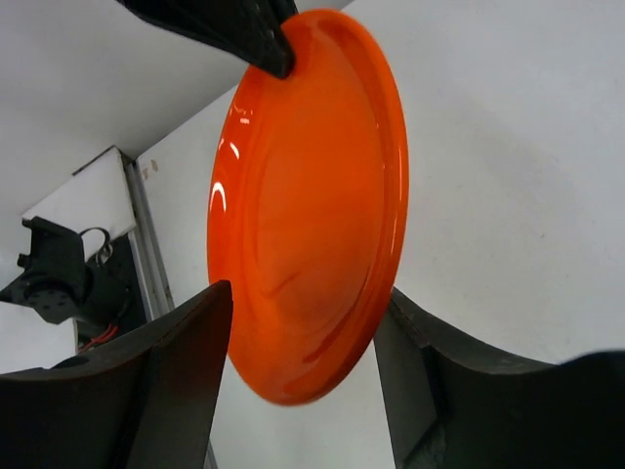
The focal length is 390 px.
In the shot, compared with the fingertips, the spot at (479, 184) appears higher.
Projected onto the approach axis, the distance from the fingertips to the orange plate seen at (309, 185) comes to 1.0 in.
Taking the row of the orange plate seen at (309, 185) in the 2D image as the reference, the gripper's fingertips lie below it.
